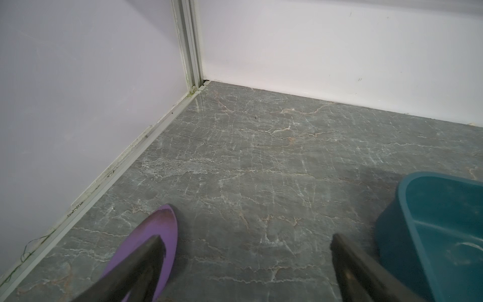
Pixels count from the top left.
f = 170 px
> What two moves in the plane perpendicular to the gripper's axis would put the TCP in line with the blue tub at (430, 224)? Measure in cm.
Right: 20.8 cm; down: 6.8 cm
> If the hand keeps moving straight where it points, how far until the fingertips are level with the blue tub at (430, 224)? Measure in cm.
6.9 cm
